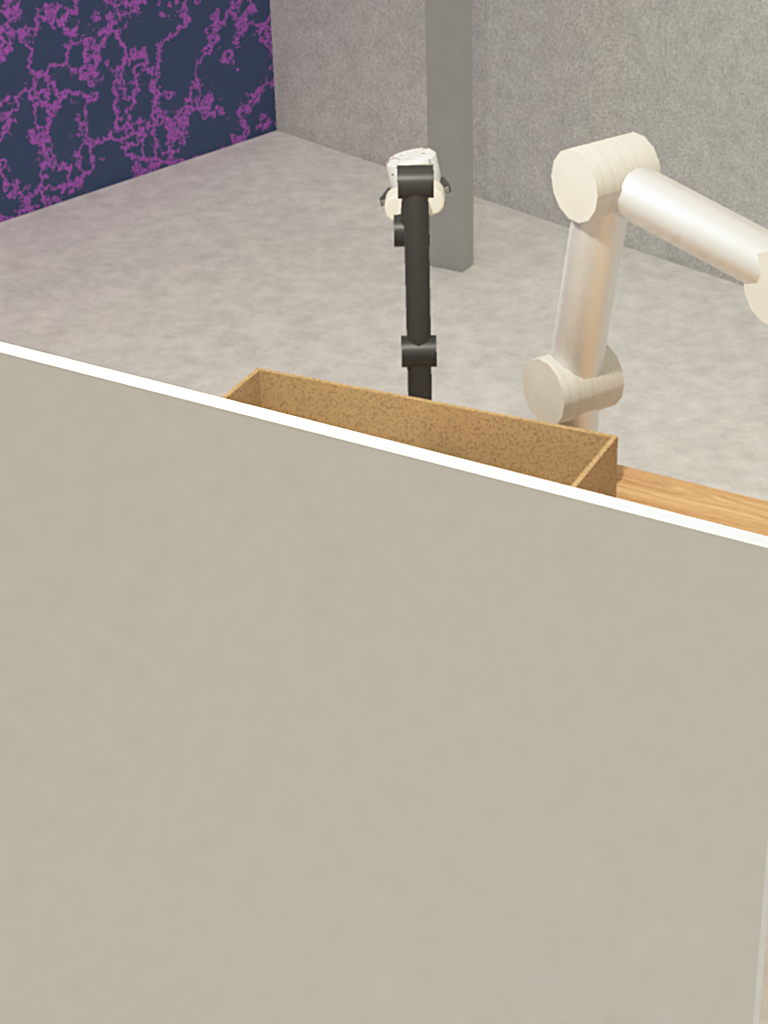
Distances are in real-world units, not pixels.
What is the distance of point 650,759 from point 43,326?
414.3 centimetres

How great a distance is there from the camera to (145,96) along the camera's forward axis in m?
7.076

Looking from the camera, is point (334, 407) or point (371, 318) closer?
point (334, 407)

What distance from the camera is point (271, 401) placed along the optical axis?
3.296 metres

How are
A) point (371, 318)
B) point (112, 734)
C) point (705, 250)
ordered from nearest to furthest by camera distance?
point (112, 734)
point (705, 250)
point (371, 318)

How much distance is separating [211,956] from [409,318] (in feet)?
3.522

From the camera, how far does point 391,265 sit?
6430mm

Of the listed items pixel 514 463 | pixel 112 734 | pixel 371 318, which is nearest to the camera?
pixel 112 734

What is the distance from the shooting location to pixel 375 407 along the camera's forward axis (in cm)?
321.2

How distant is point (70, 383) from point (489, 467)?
21.64 inches

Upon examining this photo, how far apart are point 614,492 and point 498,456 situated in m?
0.187

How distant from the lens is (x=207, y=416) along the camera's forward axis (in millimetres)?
2364

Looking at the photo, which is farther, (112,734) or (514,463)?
(514,463)

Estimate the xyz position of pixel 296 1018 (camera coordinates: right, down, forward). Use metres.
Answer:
(-0.115, 0.668, 2.759)

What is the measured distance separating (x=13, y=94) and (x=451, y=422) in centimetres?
395.0

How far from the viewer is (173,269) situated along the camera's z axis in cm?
644.9

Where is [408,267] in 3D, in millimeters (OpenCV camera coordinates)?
(38, -383, 3278)

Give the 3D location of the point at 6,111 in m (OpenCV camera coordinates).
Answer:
(-1.209, -1.282, 6.701)

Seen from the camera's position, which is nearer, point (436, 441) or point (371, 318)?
point (436, 441)

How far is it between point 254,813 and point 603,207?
3.258 feet

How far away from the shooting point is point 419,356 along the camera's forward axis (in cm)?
332.9

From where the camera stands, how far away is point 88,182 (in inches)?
276.79

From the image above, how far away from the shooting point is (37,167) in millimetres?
6862
